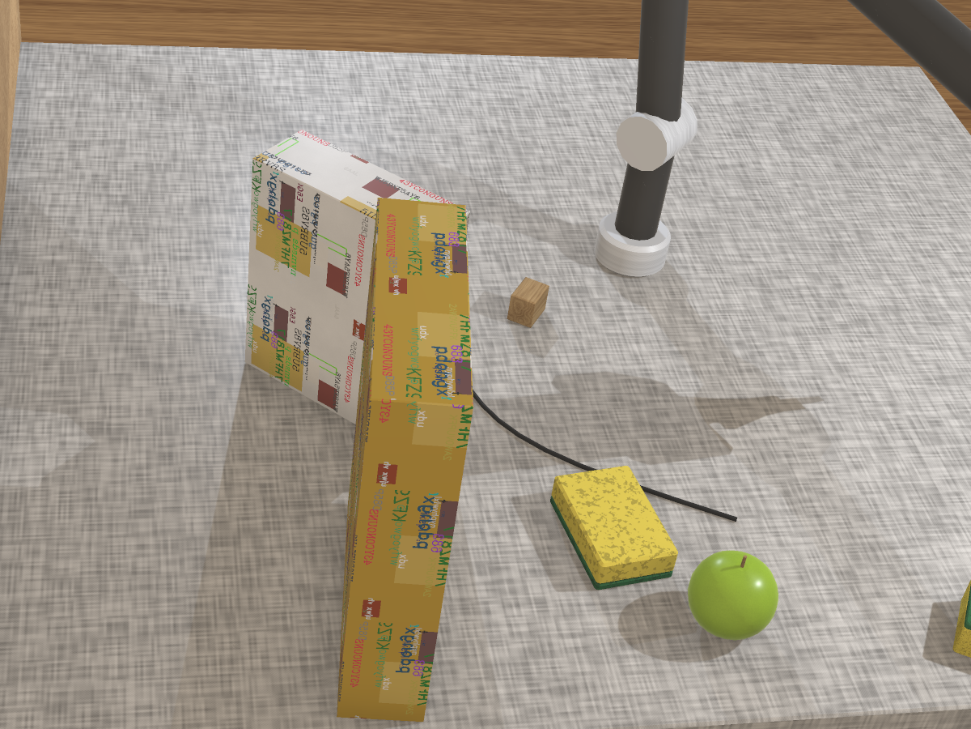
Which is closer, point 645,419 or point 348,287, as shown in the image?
point 348,287

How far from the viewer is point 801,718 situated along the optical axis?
1103mm

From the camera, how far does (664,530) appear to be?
1189mm

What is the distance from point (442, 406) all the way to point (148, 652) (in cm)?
32.9

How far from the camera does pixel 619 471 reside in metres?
1.233

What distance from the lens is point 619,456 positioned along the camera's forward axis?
4.227 feet

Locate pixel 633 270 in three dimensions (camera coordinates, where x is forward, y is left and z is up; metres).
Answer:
(1.475, -0.138, 0.087)

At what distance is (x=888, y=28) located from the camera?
112.1 cm

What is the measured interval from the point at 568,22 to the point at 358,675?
2.531 meters

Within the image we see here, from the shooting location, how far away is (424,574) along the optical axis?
0.968 m

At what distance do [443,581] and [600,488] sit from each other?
10.70 inches

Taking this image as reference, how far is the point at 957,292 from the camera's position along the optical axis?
1532 millimetres

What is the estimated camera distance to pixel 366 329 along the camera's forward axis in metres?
1.046

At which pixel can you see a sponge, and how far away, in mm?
[612,527], 1185 mm

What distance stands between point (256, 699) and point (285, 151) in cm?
41.2

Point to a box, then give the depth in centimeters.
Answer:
[405, 458], 90.6 centimeters

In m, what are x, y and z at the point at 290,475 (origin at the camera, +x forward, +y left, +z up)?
(1.224, 0.150, -0.086)

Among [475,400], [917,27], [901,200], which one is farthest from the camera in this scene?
[901,200]
